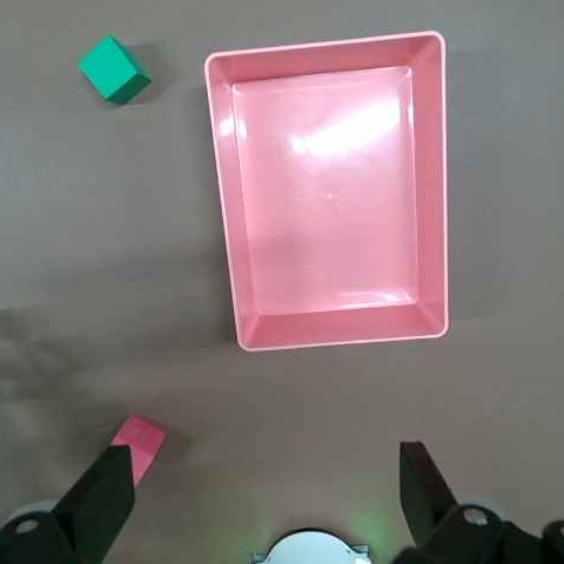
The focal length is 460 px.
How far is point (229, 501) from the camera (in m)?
0.696
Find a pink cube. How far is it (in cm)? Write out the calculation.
Location: (142, 442)
Endpoints: (115, 437), (152, 460)
Size in the image = sqrt((152 - 115)^2 + (460 - 437)^2) = 44 px
True size: about 5.9 cm
Depth = focal length * true size / size in the image = 460 * 5.9 / 44 = 61.7 cm
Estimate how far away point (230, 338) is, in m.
0.629
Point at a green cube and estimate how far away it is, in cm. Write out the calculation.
Location: (113, 69)
Endpoints: (96, 87), (132, 56)
Size in the image = sqrt((132 - 96)^2 + (87 - 56)^2) = 48 px
True size: about 5.4 cm
Depth = focal length * true size / size in the image = 460 * 5.4 / 48 = 51.8 cm
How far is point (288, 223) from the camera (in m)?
0.588
